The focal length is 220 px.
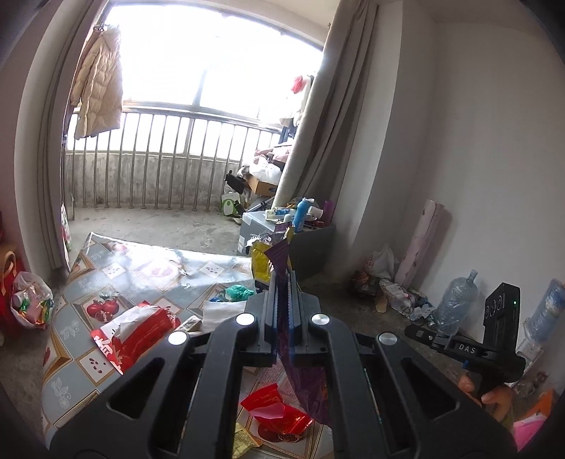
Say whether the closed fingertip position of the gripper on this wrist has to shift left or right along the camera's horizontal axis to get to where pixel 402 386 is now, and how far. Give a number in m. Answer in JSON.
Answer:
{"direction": "right", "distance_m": 0.036}

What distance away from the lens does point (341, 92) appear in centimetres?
132.7

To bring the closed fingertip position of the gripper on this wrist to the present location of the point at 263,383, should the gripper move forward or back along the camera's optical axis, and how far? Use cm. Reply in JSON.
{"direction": "forward", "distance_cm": 17.6}

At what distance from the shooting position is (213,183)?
2.289 metres

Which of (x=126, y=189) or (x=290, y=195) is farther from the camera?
(x=126, y=189)

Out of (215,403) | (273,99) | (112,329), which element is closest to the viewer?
(215,403)

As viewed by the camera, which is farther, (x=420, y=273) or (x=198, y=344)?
(x=420, y=273)

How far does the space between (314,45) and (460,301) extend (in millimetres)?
3127

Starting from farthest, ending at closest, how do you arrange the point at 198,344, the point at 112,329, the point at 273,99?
1. the point at 273,99
2. the point at 112,329
3. the point at 198,344

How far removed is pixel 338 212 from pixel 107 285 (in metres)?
1.521

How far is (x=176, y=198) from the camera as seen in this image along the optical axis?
215.2 cm

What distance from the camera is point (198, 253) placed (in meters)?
0.652

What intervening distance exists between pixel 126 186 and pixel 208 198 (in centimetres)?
95.2

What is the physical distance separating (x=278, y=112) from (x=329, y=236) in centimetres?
151.2

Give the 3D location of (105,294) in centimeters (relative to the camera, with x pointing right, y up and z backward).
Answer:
(-41.8, -16.4, -36.0)

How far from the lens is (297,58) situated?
216.1cm

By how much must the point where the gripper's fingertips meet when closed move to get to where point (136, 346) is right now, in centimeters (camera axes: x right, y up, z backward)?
(-22.5, -15.2, -10.6)

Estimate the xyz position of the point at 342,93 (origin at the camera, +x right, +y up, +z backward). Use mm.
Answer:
(422, 954, -1330)

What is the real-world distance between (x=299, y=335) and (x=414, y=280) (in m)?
1.932

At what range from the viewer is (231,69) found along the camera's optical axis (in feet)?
6.329

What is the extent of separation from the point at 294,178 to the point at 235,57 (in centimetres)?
171.2

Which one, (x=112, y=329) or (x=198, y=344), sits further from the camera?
(x=112, y=329)

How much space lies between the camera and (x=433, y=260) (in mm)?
1453

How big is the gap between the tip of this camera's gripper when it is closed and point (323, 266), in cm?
159.2

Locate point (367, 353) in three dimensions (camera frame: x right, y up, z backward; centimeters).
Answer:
(3.0, -4.7, -6.5)

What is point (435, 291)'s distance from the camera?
140.8cm

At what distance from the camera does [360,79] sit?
131.8 centimetres
